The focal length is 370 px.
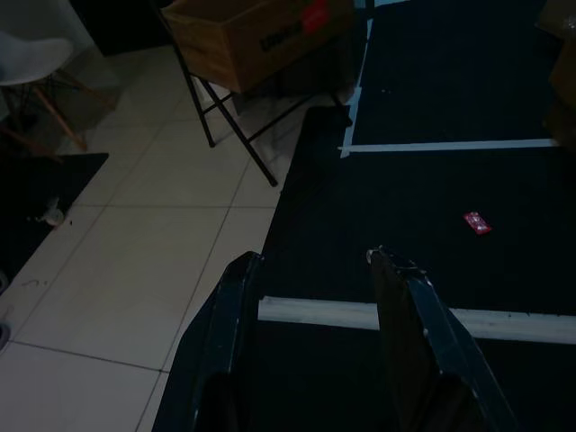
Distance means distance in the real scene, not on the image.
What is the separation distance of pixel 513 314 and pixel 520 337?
49mm

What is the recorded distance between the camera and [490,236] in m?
0.910

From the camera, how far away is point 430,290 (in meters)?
0.081

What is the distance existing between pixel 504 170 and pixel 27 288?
151.8 cm

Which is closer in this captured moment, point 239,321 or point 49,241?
point 239,321

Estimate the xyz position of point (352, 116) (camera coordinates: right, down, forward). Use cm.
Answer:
(21.9, -36.2, 135.3)

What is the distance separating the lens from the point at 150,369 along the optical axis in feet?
3.041

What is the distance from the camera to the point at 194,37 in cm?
93.6

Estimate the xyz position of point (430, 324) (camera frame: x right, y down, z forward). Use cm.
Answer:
(2.7, 2.1, 7.1)

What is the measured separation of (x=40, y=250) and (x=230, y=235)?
73.5 centimetres

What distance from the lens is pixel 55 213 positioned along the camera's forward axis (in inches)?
55.40

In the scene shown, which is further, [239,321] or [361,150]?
[361,150]

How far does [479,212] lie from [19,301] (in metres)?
1.408

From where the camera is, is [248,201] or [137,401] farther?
[248,201]

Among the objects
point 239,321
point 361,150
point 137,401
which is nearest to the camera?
point 239,321

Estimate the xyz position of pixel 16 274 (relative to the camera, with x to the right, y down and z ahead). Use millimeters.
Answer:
(-950, 205, 1262)

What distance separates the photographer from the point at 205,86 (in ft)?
3.712

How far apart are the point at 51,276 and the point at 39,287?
0.153 feet

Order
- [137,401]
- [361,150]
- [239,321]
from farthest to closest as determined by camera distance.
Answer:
[361,150], [137,401], [239,321]

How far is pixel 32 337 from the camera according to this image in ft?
3.501

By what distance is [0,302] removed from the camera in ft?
3.928

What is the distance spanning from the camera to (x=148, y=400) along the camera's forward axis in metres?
0.877

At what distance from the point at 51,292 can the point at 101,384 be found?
411 millimetres
